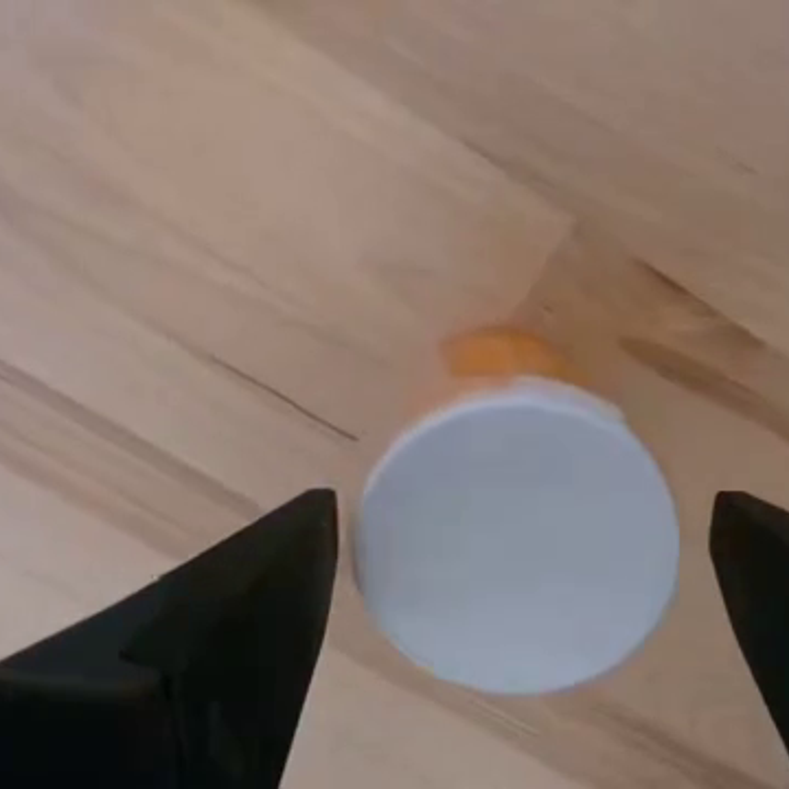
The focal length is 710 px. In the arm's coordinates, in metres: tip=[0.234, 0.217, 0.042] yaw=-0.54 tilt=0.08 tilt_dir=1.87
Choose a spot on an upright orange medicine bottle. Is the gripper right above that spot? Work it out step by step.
Upright orange medicine bottle: at (516, 527)
Where the gripper would land: (536, 517)
Offset right in the image ≈ -0.004 m
Offset up in the image ≈ 0.006 m
Image right, in the arm's axes = (cos(yaw), sin(yaw)) = (cos(-0.54), sin(-0.54)) = (0.858, -0.514)
Image up, in the arm's axes = (-sin(yaw), cos(yaw)) = (0.514, 0.858)
Move = offset right × image right + offset up × image up = -0.004 × (0.858, -0.514) + 0.006 × (0.514, 0.858) = (0.000, 0.007) m
New position = tip + move = (0.234, 0.217) + (0.000, 0.007) = (0.234, 0.224) m
Distance to move = √(0.000² + 0.007²) = 0.007 m
Lined up (within 0.02 m)? 0.007 < 0.02, so yes
